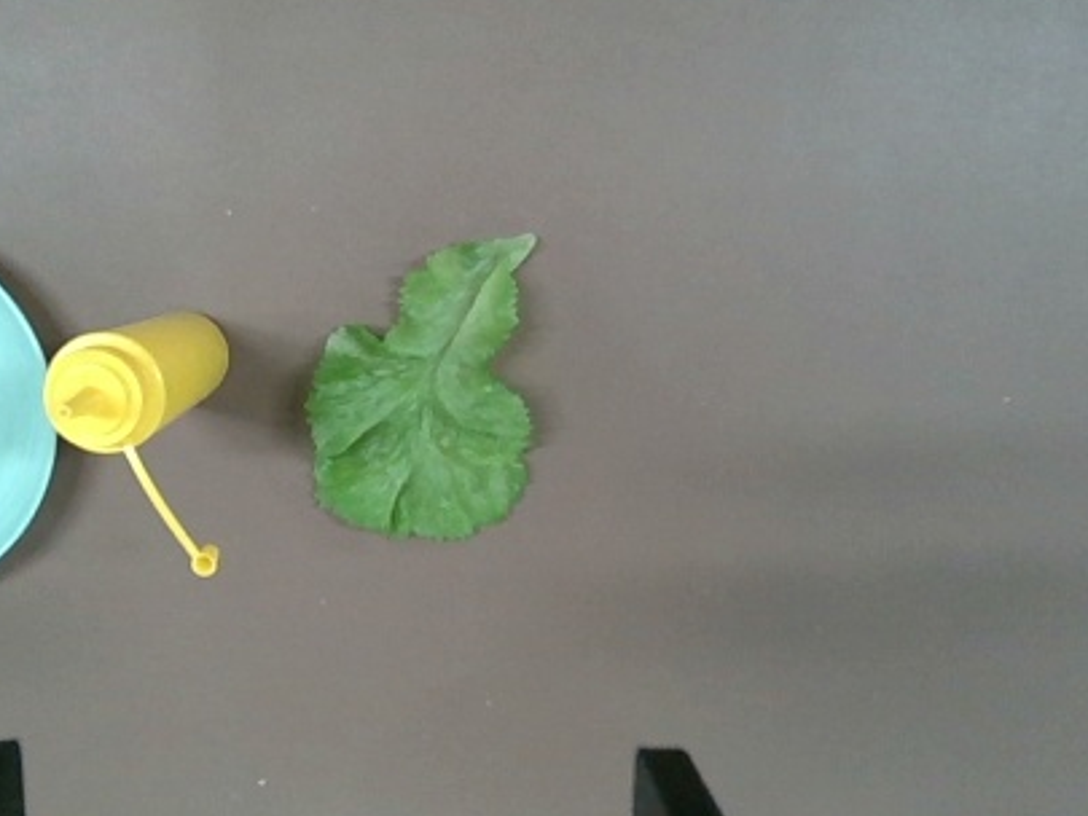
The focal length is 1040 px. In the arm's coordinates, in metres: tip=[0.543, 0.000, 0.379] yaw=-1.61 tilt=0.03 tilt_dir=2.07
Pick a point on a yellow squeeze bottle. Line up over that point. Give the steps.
Yellow squeeze bottle: pixel (122, 382)
Going straight down, the gripper lands at: (400, 413)
Offset right in the picture ≈ -0.100 m
Offset up in the picture ≈ 0.034 m
Picture right, in the arm's axes = (cos(yaw), sin(yaw)) = (cos(-1.61), sin(-1.61)) = (-0.039, -0.999)
Picture up, in the arm's axes = (-sin(yaw), cos(yaw)) = (0.999, -0.039)
Move = offset right × picture right + offset up × picture up = -0.100 × (-0.039, -0.999) + 0.034 × (0.999, -0.039) = (0.038, 0.099) m
Goal = tip + move = (0.543, 0.000) + (0.038, 0.099) = (0.581, 0.099) m
Distance to move = √(0.038² + 0.099²) = 0.106 m
Lined up to begin with (within 0.02 m)? 0.106 ≥ 0.02, so no
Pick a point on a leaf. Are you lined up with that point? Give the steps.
Leaf: pixel (420, 436)
Going straight down, the gripper lands at: (400, 413)
Offset right in the picture ≈ 0.010 m
Offset up in the picture ≈ -0.013 m
Picture right, in the arm's axes = (cos(yaw), sin(yaw)) = (cos(-1.61), sin(-1.61)) = (-0.039, -0.999)
Picture up, in the arm's axes = (-sin(yaw), cos(yaw)) = (0.999, -0.039)
Move = offset right × picture right + offset up × picture up = 0.010 × (-0.039, -0.999) + (-0.013) × (0.999, -0.039) = (-0.013, -0.009) m
Goal = tip + move = (0.543, 0.000) + (-0.013, -0.009) = (0.530, -0.009) m
Distance to move = √((-0.013)² + (-0.009)²) = 0.016 m
Lined up (within 0.02 m)? 0.016 < 0.02, so yes
